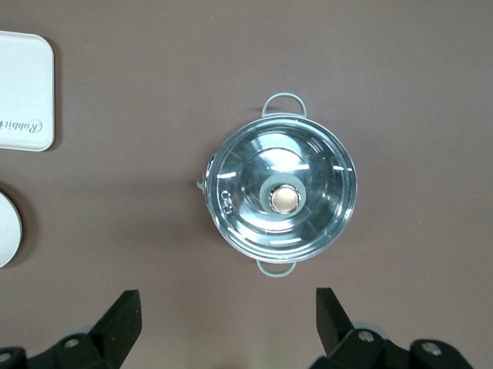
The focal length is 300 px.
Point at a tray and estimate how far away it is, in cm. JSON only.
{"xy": [23, 92], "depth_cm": 58.0}
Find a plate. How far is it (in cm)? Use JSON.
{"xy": [7, 231], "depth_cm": 62.1}
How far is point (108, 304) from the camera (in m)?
0.66
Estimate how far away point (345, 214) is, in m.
0.49
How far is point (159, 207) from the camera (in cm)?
62.0
